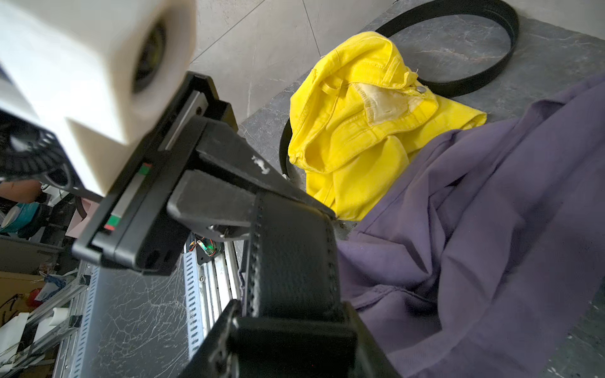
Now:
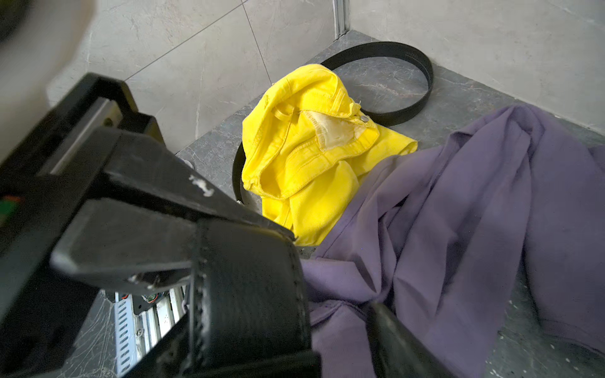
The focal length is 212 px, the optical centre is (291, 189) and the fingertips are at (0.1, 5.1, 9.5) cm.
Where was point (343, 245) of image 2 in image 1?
[387, 222]
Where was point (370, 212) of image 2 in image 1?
[419, 190]
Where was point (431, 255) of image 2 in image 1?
[491, 240]
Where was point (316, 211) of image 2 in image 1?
[359, 186]
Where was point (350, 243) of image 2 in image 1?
[395, 220]
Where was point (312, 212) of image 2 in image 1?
[355, 187]
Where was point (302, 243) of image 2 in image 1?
[343, 217]
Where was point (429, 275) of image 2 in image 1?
[488, 261]
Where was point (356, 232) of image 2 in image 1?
[403, 210]
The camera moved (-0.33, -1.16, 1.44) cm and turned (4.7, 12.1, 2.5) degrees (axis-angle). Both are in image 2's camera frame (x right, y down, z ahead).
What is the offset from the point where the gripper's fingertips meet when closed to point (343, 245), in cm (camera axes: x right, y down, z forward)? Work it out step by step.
Match in image 1: (387, 222)
Lens distortion: small, but non-square pixels can throw off triangulation
Estimated depth ≈ 33.6 cm
Right of the camera ≈ 8.2 cm
Down from the camera ≈ 8.4 cm
Offset = (right, down, depth) - fingertips = (8.2, 8.4, 33.6) - (0.1, 5.1, 9.5) = (8.1, 3.3, 24.1) cm
Would the fingertips close on that exact spot? no
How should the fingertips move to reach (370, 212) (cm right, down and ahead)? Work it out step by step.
Match in image 1: (419, 190)
Lens distortion: small, but non-square pixels can throw off triangulation
Estimated depth ≈ 32.5 cm
Right of the camera ≈ 12.0 cm
Down from the camera ≈ 3.3 cm
Offset = (right, down, depth) - fingertips = (12.0, 3.3, 32.5) - (0.1, 5.1, 9.5) = (11.9, -1.8, 23.0) cm
Would the fingertips close on that exact spot? no
